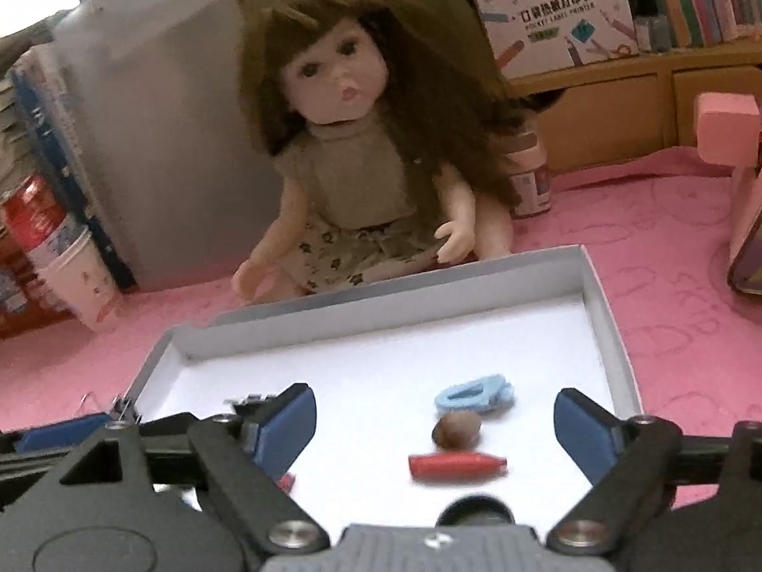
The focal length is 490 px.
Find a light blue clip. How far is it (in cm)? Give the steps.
Position in the image: (487, 394)
Edges: (437, 409), (512, 386)
Size in pixels = √((512 - 437)² + (409 - 386)²) = 78 px
Physical size ≈ 3.8 cm
Distance from the camera = focal length × physical size / size in pixels = 490 × 3.8 / 78 = 23.9 cm
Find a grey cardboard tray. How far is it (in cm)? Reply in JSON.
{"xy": [377, 353], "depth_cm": 29.4}
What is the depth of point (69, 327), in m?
0.472
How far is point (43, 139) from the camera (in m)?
0.381
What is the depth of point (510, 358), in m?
0.262
